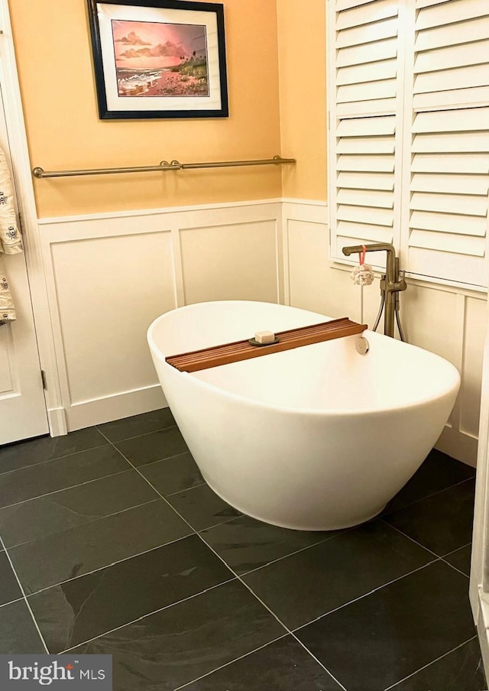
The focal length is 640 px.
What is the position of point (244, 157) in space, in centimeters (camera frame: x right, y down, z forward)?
(0, -99, 341)

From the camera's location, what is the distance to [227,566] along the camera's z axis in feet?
6.91

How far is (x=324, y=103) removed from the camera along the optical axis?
123 inches

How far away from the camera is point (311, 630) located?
1808 millimetres

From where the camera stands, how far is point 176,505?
8.20 ft

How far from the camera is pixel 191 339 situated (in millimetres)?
3141

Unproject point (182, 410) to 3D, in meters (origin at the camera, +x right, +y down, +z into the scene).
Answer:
(-0.23, 0.24, 2.35)

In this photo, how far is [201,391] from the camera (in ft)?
7.13

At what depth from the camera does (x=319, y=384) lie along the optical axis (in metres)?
2.85

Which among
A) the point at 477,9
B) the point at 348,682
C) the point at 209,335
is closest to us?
the point at 348,682

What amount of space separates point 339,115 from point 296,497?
5.83ft

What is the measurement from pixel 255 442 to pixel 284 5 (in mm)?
2365

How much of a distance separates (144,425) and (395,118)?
6.05 feet

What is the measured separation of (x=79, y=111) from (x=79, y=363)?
117cm

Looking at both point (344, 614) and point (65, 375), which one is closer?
point (344, 614)

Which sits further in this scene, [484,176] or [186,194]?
[186,194]

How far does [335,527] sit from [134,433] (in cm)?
126

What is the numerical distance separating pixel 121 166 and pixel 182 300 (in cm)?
74

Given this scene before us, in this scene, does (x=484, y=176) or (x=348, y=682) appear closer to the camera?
(x=348, y=682)

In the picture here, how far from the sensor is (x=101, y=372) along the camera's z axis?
322cm

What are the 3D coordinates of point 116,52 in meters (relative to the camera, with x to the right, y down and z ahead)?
(-0.58, -1.33, 2.92)

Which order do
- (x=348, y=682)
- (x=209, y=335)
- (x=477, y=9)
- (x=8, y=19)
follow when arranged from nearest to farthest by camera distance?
(x=348, y=682) → (x=477, y=9) → (x=8, y=19) → (x=209, y=335)

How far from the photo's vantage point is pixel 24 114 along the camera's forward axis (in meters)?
2.78
